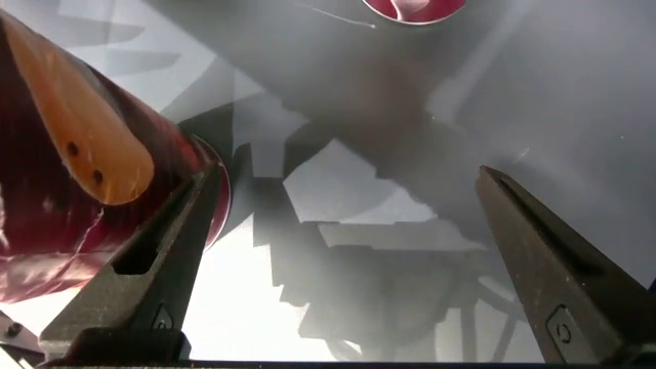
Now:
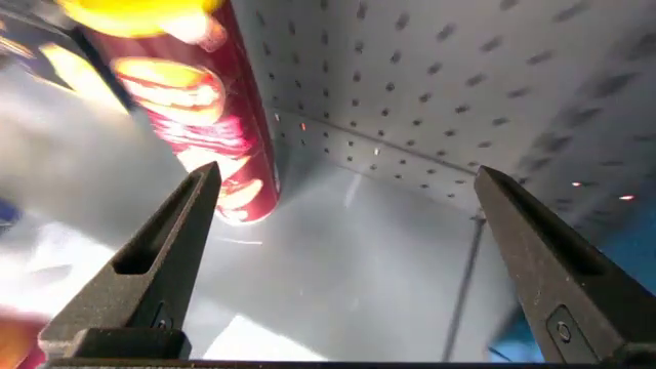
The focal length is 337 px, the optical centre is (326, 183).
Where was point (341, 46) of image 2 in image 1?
out of view
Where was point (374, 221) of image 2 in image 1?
[532, 19]
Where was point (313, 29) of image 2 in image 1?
out of view
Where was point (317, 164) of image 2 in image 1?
out of view
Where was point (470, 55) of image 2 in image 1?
out of view
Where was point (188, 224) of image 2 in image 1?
on the gripper
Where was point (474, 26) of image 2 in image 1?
out of view
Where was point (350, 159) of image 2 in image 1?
out of view
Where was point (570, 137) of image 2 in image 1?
out of view
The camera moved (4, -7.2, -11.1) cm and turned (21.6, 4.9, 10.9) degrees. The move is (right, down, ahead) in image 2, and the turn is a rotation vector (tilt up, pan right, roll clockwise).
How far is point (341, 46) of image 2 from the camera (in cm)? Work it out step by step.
Match in image 1: out of view, so can't triangulate
Estimated depth: about 24.4 cm
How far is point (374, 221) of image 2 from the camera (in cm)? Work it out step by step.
Match in image 1: (532, 19)
Lens distortion: small
Corrected for the turn = (532, 19) rotated by (-21.6, -4.9, -10.9) degrees = (456, 133)
Shift in y = 133 - 221 = -88 px
Pixels from centre = 133 - 183 = -50 px
Depth = (focal length * move down - pixels from centre * move ahead) / shift = (337 * (-7.2) - (-50) * (-11.1)) / (-88) = (-2426.4 - 555) / (-88) = -2981.4 / (-88) = 33.9 cm
